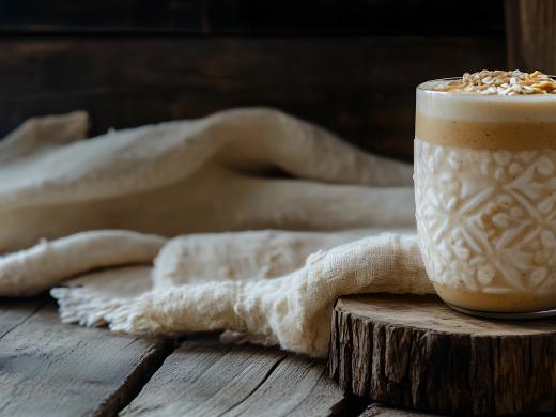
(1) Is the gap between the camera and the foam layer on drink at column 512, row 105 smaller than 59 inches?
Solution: Yes.
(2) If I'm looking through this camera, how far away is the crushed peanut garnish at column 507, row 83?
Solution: About 24.9 inches.
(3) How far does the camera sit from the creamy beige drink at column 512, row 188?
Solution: About 24.2 inches.
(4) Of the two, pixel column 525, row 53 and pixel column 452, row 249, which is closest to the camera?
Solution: Pixel column 452, row 249.
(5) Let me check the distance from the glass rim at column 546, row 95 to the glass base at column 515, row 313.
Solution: About 3.7 inches.
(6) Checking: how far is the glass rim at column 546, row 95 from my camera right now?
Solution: About 24.2 inches.
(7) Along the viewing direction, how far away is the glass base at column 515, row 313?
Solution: About 25.1 inches.
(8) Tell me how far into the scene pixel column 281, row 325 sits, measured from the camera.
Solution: About 27.0 inches.
